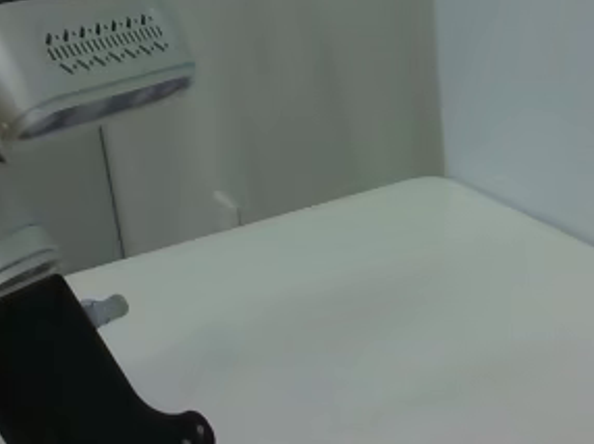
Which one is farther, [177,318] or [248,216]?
[248,216]

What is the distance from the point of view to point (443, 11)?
0.843 meters

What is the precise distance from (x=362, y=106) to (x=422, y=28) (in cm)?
16.6

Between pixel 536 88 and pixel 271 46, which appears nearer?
pixel 536 88

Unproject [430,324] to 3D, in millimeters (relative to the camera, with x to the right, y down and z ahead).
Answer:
(74, 56, 690)

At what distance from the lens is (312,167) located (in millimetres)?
1482

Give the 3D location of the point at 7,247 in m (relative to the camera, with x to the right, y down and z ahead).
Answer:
(-0.097, 0.009, 0.425)

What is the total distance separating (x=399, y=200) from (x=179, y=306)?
19.1 centimetres

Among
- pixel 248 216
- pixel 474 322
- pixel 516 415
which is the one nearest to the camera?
pixel 516 415

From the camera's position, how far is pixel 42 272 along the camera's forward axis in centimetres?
43.2

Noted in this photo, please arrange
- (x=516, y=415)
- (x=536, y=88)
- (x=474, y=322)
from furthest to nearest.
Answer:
(x=536, y=88)
(x=474, y=322)
(x=516, y=415)

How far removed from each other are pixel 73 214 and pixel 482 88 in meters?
1.410

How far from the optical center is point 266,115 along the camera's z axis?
155.9 cm

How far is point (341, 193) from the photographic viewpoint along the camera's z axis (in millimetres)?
1433

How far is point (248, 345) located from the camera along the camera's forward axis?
68.4cm

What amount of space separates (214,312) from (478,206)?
0.210 meters

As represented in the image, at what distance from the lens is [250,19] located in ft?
4.991

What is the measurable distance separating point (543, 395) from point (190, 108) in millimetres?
1217

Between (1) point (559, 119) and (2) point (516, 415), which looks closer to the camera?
(2) point (516, 415)

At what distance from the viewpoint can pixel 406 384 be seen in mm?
634

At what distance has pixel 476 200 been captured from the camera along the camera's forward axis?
2.759ft

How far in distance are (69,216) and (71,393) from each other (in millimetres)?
1737

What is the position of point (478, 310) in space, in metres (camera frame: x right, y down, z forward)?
(0.101, 0.049, 0.700)
